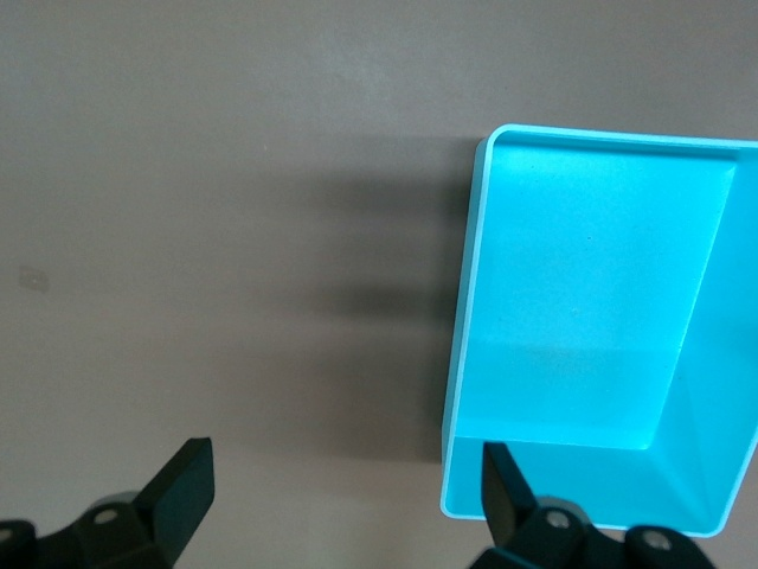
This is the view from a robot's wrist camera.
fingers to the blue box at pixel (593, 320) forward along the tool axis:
27.0 centimeters
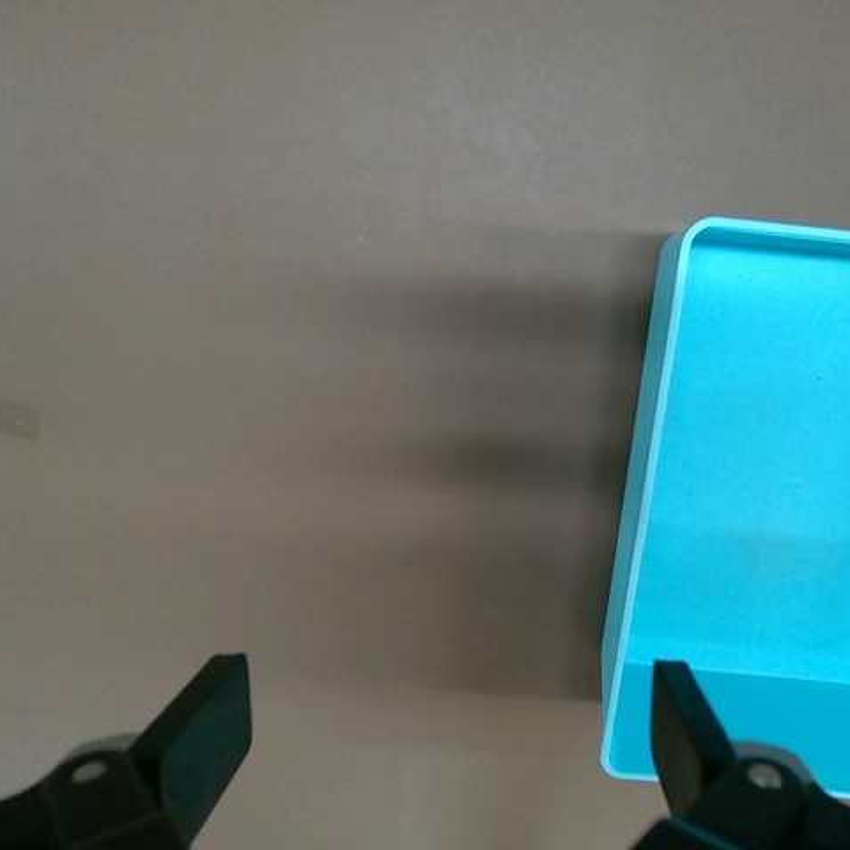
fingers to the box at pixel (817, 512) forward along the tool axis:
28.8 centimeters
